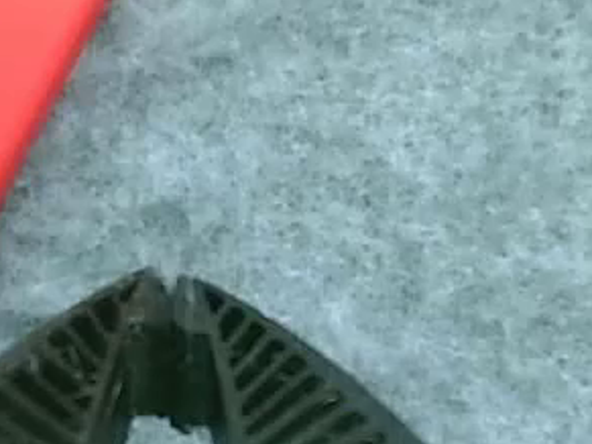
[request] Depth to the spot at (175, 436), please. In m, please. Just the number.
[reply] 0.138
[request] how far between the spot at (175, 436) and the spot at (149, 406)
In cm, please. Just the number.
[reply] 2.4
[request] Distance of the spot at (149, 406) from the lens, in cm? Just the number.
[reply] 11.6
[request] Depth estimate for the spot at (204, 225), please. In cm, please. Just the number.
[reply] 14.1
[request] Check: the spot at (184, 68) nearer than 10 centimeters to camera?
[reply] no
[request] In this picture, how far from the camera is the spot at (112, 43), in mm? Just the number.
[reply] 141
